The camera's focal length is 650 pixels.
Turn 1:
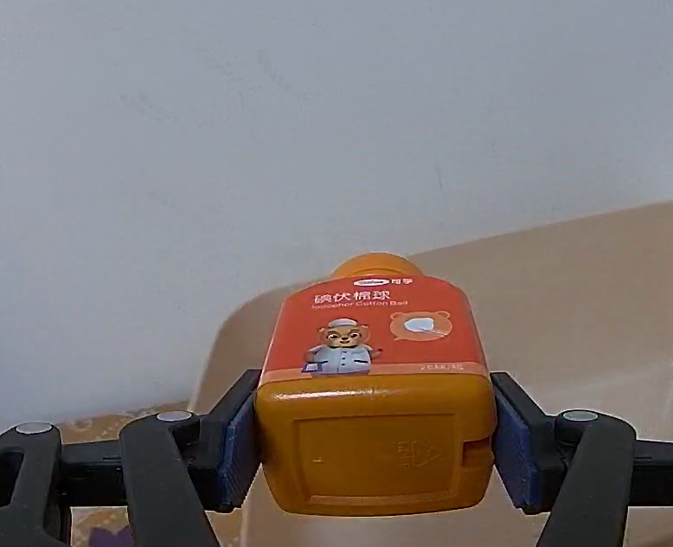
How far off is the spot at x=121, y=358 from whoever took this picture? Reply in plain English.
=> It's 47.2 cm away.
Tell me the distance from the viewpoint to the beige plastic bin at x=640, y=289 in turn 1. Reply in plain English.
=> Approximately 35.3 cm.
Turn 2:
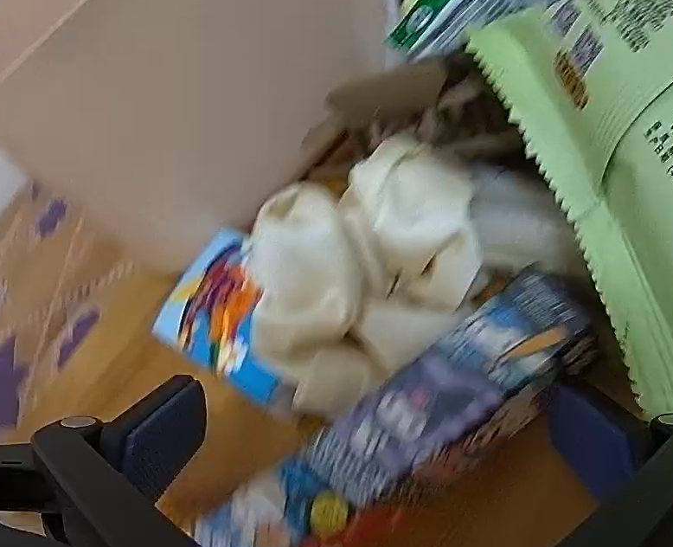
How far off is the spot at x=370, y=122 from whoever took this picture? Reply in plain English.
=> 20.3 cm or so.
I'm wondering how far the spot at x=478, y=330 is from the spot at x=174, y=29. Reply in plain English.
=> Straight line: 12.9 cm.
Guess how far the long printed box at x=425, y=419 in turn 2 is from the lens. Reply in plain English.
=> It's about 12.9 cm away.
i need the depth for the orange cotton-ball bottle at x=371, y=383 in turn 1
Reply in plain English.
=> Roughly 12.1 cm from the viewpoint.
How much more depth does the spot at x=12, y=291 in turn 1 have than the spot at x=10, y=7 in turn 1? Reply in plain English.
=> Roughly 9.7 cm.
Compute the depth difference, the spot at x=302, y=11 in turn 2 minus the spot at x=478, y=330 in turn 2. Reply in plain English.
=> The spot at x=302, y=11 in turn 2 sits 7.5 cm further back.
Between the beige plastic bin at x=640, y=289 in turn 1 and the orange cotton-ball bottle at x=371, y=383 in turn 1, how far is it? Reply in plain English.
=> They're about 29.0 cm apart.
